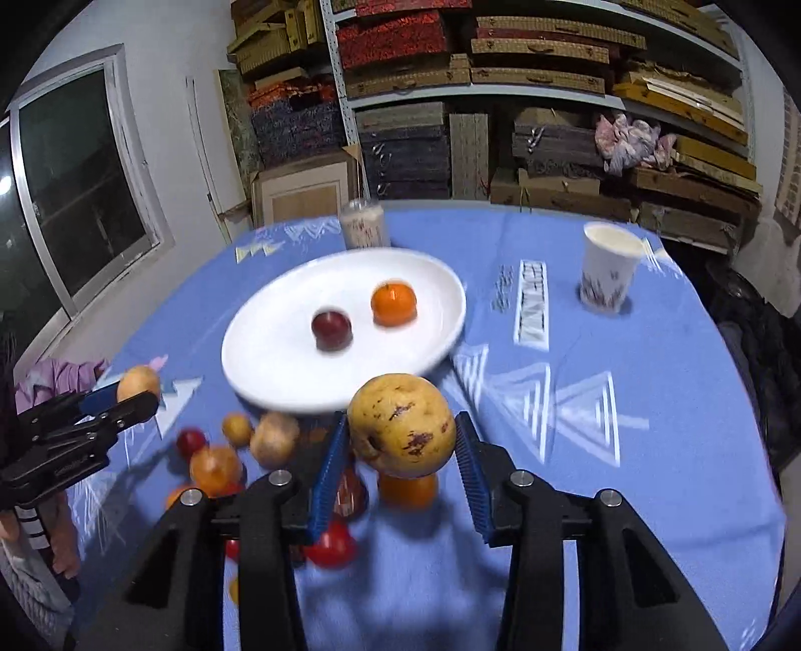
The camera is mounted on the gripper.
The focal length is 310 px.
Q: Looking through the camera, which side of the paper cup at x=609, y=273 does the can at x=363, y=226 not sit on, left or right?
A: right
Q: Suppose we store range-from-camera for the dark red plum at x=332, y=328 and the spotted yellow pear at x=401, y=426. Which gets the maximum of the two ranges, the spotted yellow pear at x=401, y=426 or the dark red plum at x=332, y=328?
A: the dark red plum
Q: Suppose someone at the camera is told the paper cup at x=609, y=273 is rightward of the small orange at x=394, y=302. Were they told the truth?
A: yes
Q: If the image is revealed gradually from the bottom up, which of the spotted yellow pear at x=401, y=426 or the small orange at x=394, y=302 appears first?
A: the spotted yellow pear
